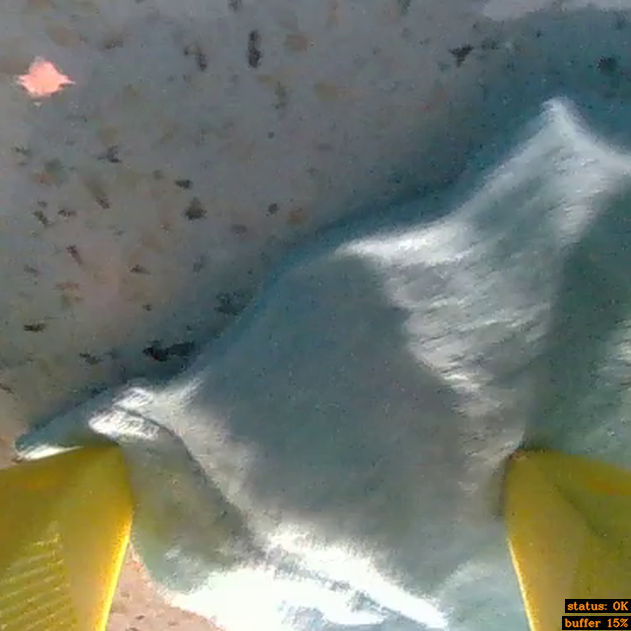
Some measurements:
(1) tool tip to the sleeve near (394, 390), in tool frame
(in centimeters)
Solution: 0.9cm right, 1.9cm up and 0.4cm back.
